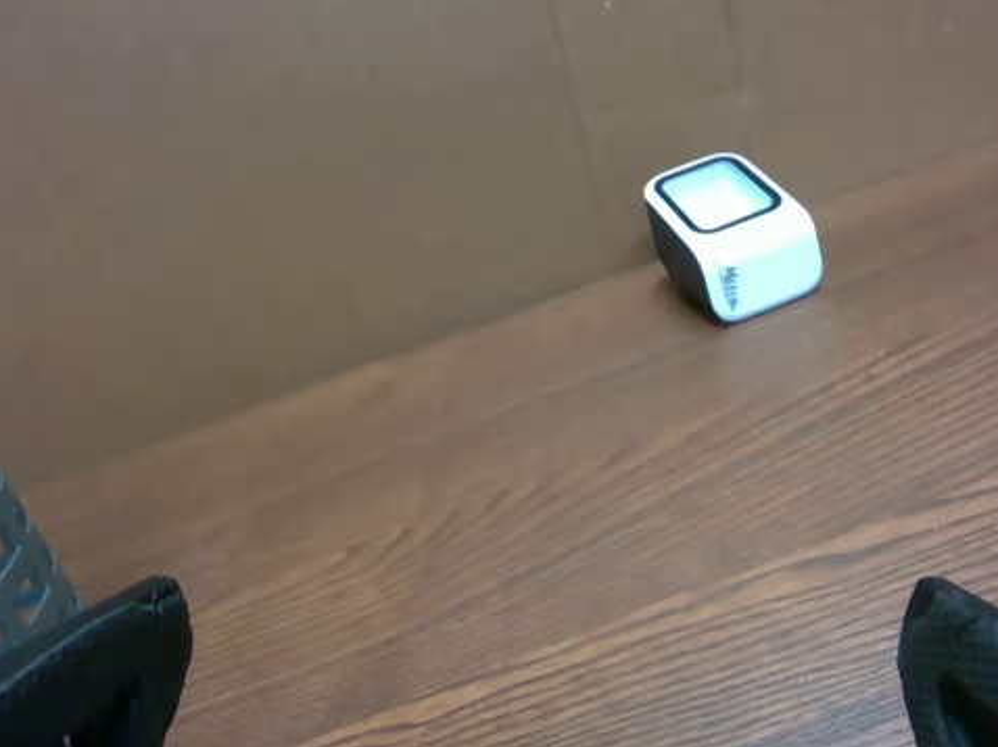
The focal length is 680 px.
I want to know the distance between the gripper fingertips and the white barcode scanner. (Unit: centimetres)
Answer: The white barcode scanner is 43.6 cm away.
